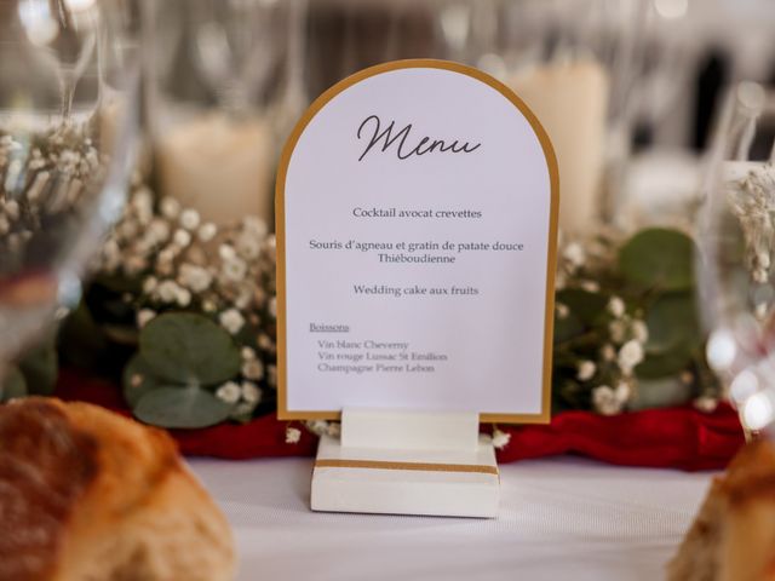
Question: What's the depth of the white card stand in this frame in cm?
Answer: 58.5

Question: Need the closer of the white pillar candle at pixel <572, 131> and the menu card to the camera.
Answer: menu card

Question: If I'm looking through this camera, how far away is point <448, 90> in cm?
Answer: 56.9

